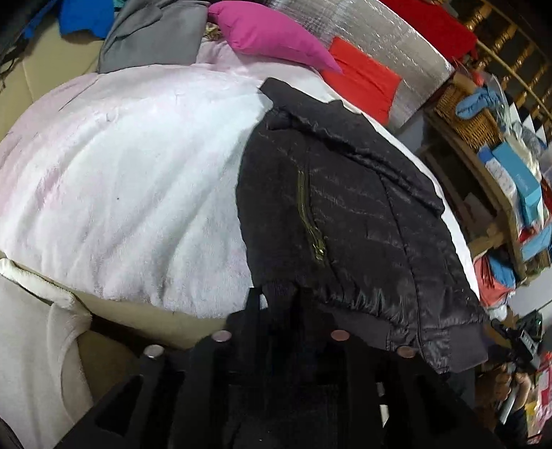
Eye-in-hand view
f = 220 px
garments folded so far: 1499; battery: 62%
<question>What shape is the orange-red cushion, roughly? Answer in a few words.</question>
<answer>roughly square</answer>
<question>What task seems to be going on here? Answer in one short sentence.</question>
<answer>A garment on the bed is being handled, perhaps to fold it.</answer>
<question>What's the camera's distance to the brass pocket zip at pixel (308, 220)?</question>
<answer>I'd say 210mm.</answer>
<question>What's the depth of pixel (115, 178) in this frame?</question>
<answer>Close to 176mm.</answer>
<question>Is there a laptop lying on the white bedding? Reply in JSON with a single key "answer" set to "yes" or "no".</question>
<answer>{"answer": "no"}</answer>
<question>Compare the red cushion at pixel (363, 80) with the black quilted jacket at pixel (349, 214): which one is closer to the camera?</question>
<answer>The black quilted jacket is in front.</answer>
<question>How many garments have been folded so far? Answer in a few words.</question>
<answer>1499 garments</answer>
